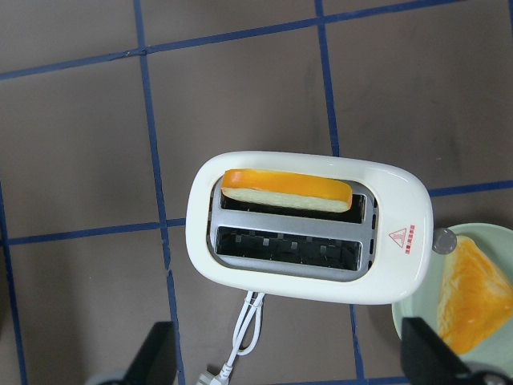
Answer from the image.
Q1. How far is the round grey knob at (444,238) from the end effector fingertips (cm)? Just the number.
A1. 24.1

